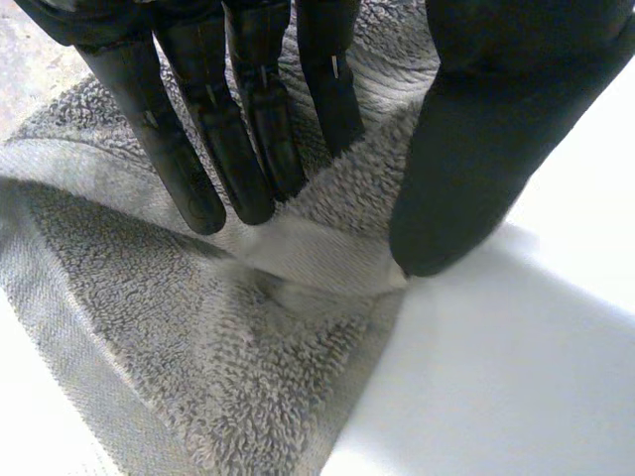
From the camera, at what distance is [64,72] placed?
545 mm

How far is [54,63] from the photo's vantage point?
53.6 centimetres

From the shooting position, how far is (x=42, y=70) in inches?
20.93

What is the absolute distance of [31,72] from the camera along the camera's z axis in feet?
1.729
